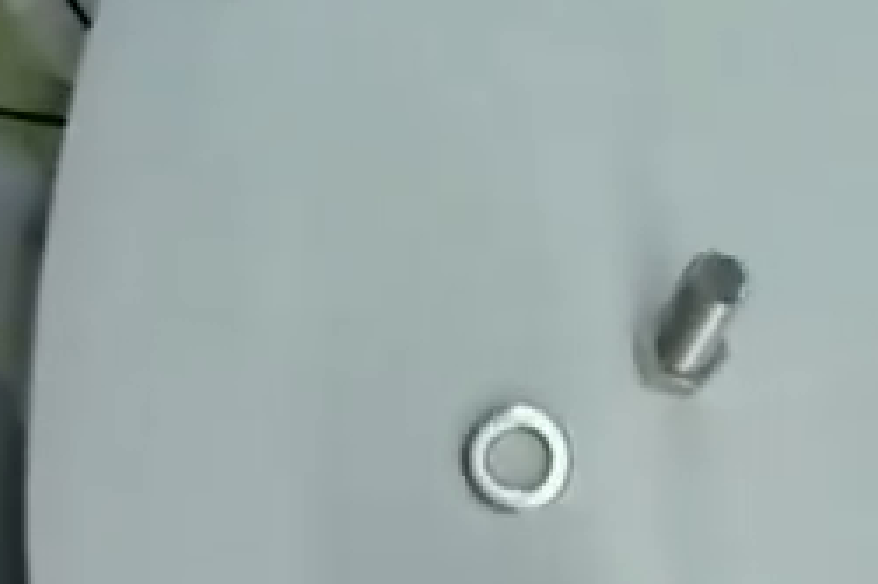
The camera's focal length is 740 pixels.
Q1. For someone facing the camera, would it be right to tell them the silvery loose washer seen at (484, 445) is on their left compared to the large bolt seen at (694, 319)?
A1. No

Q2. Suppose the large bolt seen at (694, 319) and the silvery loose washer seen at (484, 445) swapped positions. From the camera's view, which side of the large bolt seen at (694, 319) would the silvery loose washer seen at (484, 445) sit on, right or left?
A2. Right

